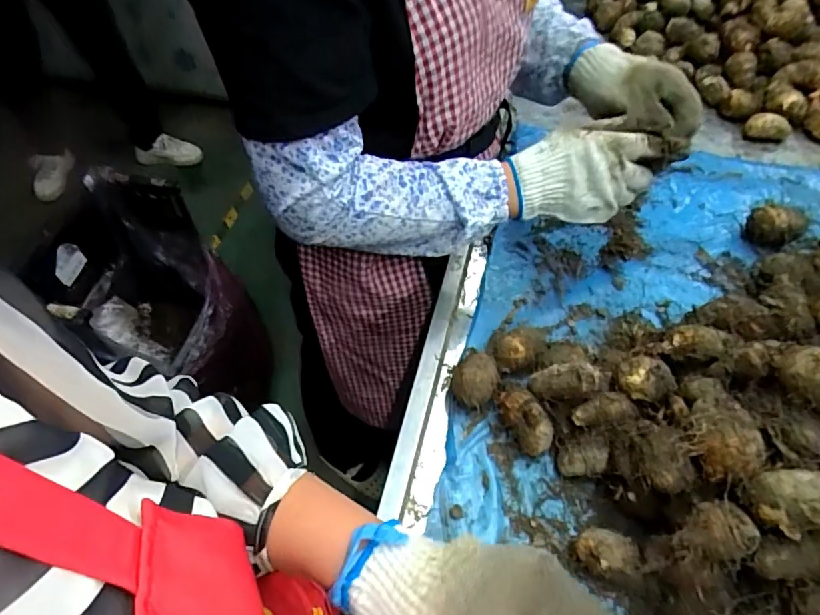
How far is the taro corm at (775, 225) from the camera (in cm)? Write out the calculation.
Edges: (744, 225), (808, 225)
Actual size ~ 7.7 cm
Size in the image = 808 - 744 = 64 px
Focal length ~ 530 px
Distance = focal length * actual size / size in the image = 530 * 7.7 / 64 = 63.8 cm
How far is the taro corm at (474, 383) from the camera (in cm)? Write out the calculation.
Edges: (476, 350), (476, 410)
Actual size ~ 6.0 cm
Size in the image = 410 - 350 = 60 px
Distance = focal length * actual size / size in the image = 530 * 6.0 / 60 = 53.0 cm
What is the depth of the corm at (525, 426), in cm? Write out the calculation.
Edges: (506, 389), (546, 453)
Actual size ~ 7.2 cm
Size in the image = sqrt((546 - 506)**2 + (453 - 389)**2) = 75 px
Distance = focal length * actual size / size in the image = 530 * 7.2 / 75 = 50.9 cm
